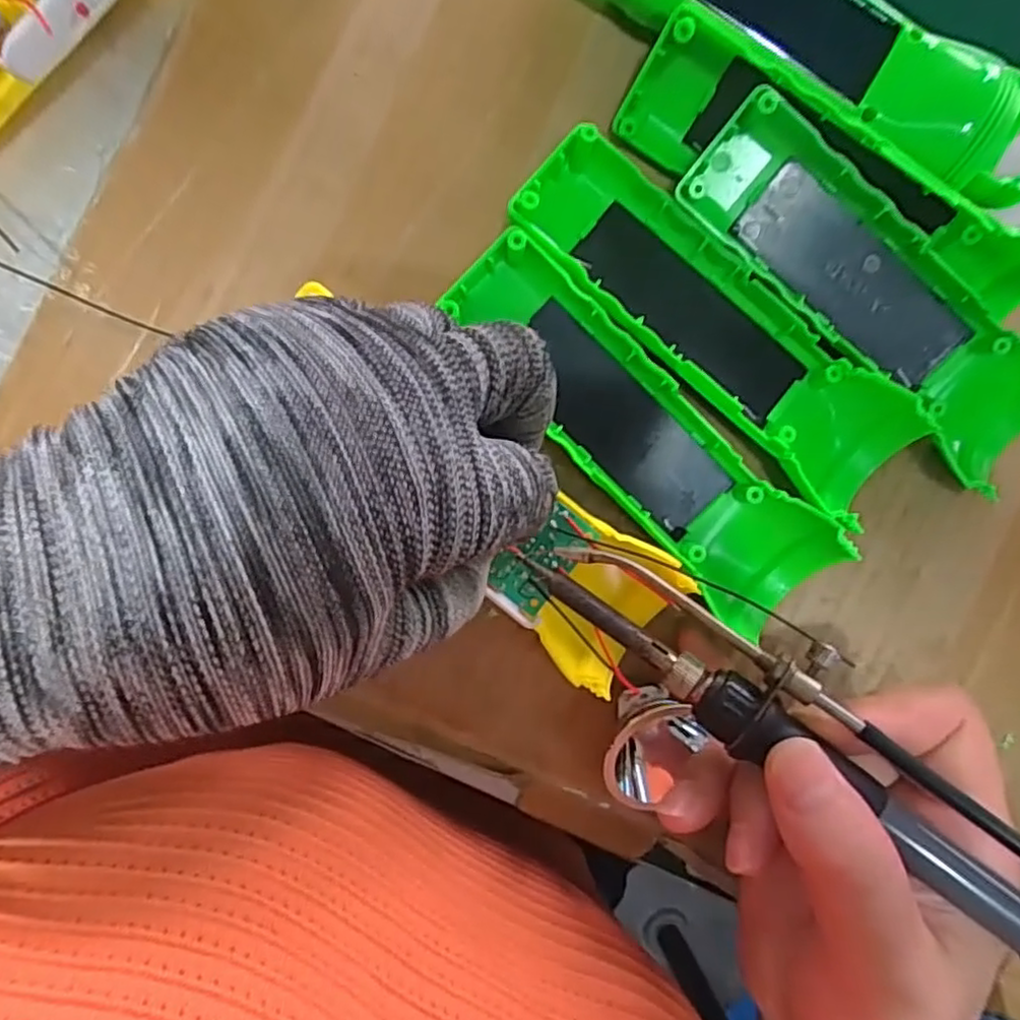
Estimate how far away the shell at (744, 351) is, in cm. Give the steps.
Edge pixels: (531, 176), (879, 464)
True size ≈ 16.0 cm
Apparent size = √((879 - 531)² + (464 - 176)²) = 452 px
Focal length ≈ 680 px
Depth = focal length · true size / apparent size = 680 · 16.0 / 452 = 24.1 cm
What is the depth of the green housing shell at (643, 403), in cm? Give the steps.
Edge pixels: (467, 272), (797, 584)
True size ≈ 15.9 cm
Apparent size = √((797 - 467)² + (584 - 272)²) = 454 px
Depth = focal length · true size / apparent size = 680 · 15.9 / 454 = 23.8 cm
